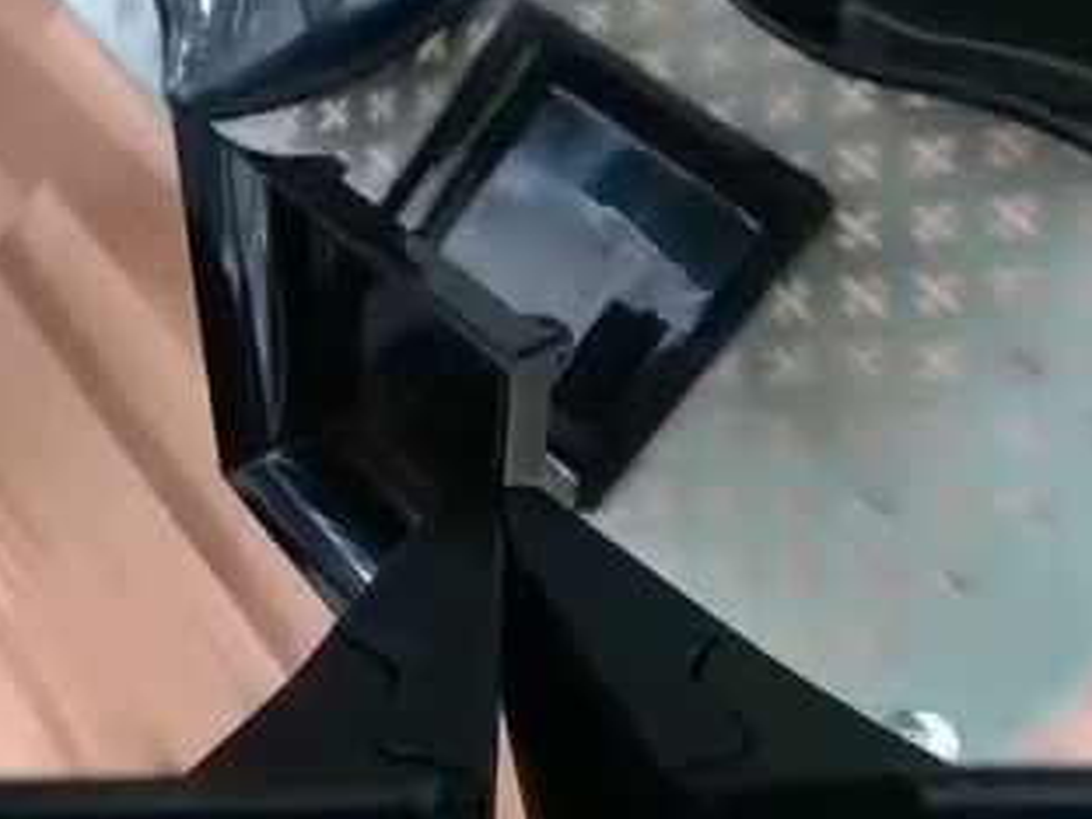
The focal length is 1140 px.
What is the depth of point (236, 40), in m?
0.216
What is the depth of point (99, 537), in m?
0.429
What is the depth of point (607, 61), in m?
0.202
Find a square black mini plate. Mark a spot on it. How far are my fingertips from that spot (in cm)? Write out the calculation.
Where the fingertips would meet: at (503, 525), depth ≈ 10.9 cm
Square black mini plate: at (582, 190), depth ≈ 20.0 cm
Forward = object depth − fingertip depth = 20.0 − 10.9 = 9.1 cm
Right of the fingertips ≈ 2.3 cm
Down from the fingertips ≈ -4.4 cm
Distance = √(forward² + right² + down²) = √(9.1² + 2.3² + (-4.4)²) = 10.4 cm
